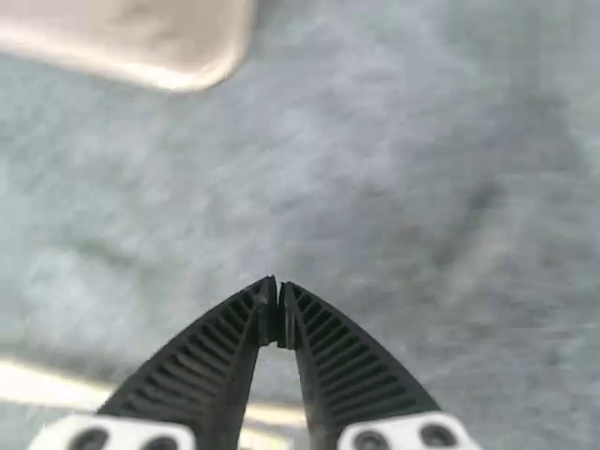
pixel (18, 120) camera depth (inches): 6
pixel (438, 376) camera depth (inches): 6
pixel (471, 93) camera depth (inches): 6
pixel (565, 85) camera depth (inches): 6
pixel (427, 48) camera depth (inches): 6
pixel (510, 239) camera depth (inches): 6
